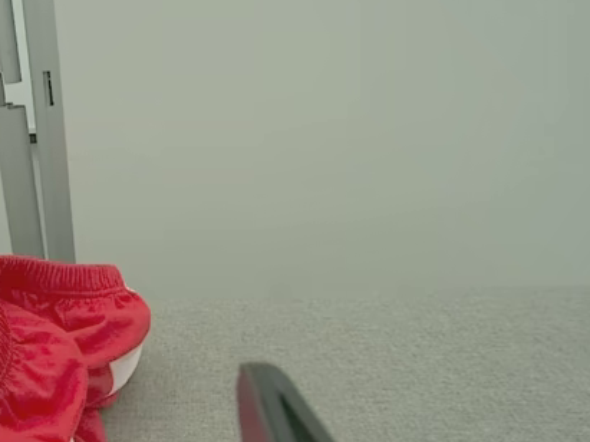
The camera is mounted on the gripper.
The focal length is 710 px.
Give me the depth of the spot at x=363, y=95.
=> 793 mm
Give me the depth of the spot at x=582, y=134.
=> 841 mm
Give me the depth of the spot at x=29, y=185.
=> 769 mm
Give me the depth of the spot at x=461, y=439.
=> 359 mm
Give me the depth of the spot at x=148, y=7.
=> 732 mm
